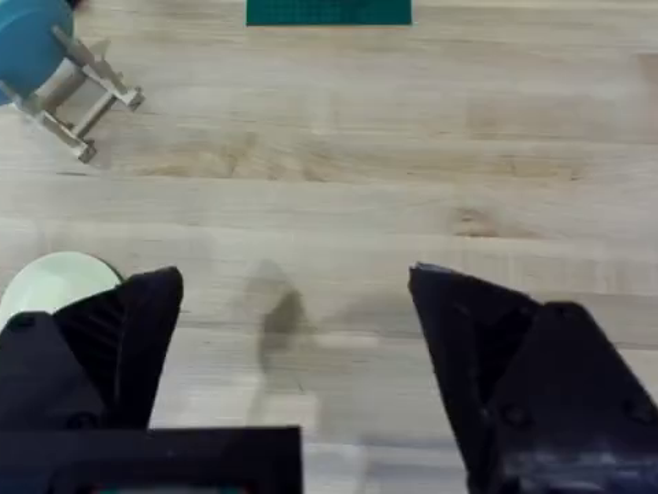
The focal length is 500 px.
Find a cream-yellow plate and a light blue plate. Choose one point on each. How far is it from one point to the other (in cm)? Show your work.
Cream-yellow plate: at (65, 276), depth ≈ 44.2 cm
Light blue plate: at (10, 52), depth ≈ 40.0 cm
Gap in the image plane ≈ 18.4 cm
Depth gap = 44.2 - 40.0 = 4.2 cm
Total distance = √(gap in the image plane² + depth gap²) = √(18.4² + 4.2²) = 18.9 cm
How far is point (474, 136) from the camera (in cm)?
45.9
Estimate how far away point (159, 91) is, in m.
0.480
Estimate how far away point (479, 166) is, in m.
0.453
